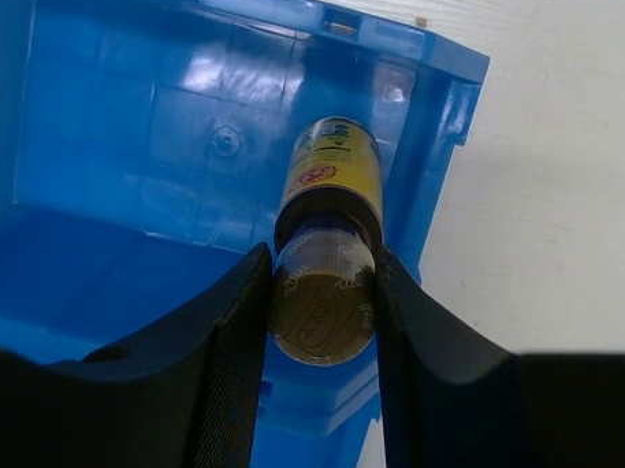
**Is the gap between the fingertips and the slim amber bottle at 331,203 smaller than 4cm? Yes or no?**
yes

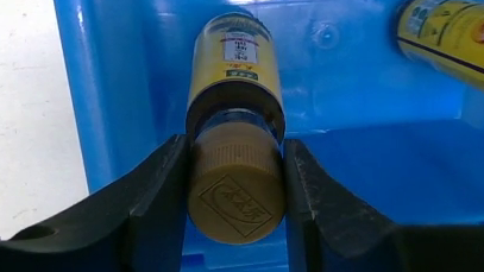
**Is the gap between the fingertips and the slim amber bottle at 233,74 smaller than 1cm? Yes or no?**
no

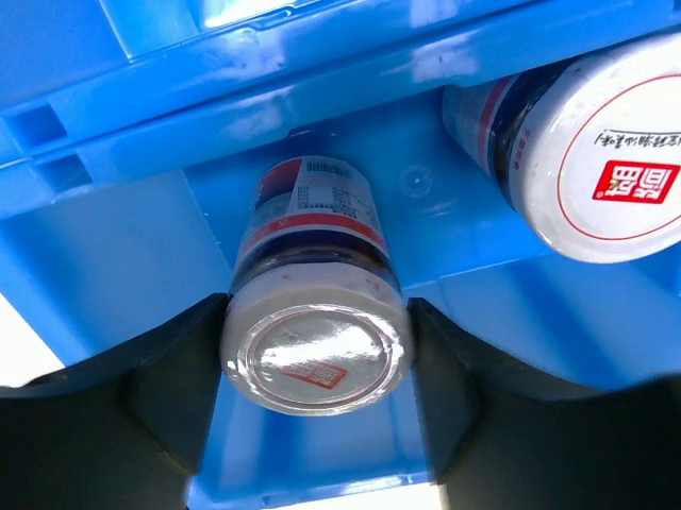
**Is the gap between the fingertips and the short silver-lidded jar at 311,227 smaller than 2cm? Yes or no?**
no

